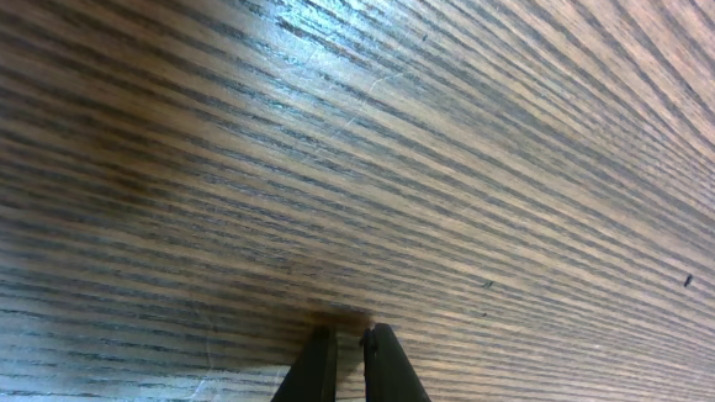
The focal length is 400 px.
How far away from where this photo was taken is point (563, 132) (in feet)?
0.33

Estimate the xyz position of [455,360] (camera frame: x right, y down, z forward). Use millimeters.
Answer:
(28, 47, 117)

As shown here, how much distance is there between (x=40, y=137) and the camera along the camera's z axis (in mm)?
60

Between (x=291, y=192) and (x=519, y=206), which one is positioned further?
(x=519, y=206)

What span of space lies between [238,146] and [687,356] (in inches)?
8.23

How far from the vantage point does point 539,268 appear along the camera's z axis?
116 mm

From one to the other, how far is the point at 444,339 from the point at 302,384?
5.8 cm

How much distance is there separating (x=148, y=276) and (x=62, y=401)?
3.2 cm

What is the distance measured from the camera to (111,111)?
6.3cm

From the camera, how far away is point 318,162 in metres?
0.08

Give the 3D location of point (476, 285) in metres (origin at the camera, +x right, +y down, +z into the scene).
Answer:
(0.032, 0.023, 0.109)

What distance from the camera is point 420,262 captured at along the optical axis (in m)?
0.10

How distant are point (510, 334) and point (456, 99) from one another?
7.7 centimetres

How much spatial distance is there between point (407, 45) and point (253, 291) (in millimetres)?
59

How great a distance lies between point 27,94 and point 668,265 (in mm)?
185

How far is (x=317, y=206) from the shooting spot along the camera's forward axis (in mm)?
83

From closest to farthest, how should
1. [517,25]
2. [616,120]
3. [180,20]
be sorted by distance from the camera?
[180,20] < [517,25] < [616,120]

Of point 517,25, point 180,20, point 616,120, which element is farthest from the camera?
point 616,120

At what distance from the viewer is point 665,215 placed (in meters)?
0.13

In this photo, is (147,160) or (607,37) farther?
(607,37)

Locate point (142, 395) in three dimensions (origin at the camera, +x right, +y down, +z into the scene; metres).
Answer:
(-0.046, 0.041, 0.082)

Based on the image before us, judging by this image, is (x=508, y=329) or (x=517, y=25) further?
(x=508, y=329)

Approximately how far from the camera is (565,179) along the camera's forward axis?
10.7cm
